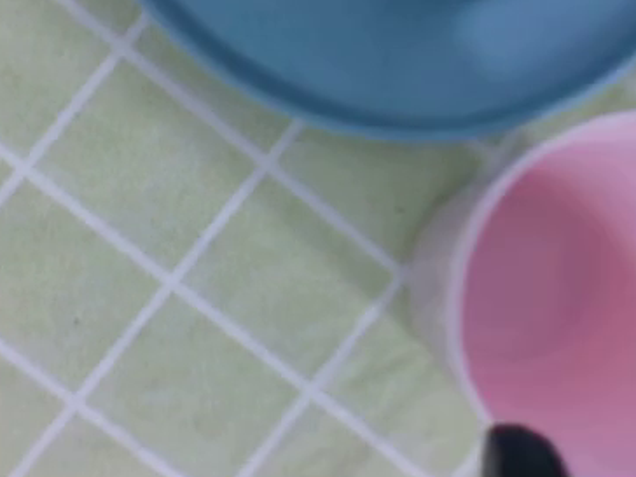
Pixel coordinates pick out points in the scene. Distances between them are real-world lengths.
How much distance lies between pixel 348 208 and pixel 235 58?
0.051 m

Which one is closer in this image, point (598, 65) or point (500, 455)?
point (500, 455)

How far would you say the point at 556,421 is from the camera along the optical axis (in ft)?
0.820

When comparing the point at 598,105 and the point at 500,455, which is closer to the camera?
the point at 500,455

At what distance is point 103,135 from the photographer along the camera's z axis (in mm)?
275

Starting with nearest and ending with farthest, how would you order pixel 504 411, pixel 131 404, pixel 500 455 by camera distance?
pixel 500 455 → pixel 504 411 → pixel 131 404

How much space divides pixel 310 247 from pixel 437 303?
2.35 inches

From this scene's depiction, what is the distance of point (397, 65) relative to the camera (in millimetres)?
283

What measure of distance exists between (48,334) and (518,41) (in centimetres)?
14.8

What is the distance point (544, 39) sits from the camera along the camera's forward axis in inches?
11.32

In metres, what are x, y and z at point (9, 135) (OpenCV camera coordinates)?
(-0.079, -0.026, 0.271)

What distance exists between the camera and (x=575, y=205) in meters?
0.281

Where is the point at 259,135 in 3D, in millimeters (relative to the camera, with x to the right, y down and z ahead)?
(-16, -27, 281)

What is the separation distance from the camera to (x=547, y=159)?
264 millimetres

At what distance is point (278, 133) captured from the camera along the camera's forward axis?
282 mm

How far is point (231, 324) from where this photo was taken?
28.4cm

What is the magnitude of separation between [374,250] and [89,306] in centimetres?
7.7

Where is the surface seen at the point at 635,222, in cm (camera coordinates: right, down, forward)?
(7.9, -0.4, 26.6)

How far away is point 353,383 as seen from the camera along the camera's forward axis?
0.953 feet

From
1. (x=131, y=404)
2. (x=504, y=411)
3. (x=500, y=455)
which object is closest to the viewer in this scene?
(x=500, y=455)

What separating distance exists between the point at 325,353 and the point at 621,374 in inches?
3.04

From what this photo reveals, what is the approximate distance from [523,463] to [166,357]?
0.615 ft
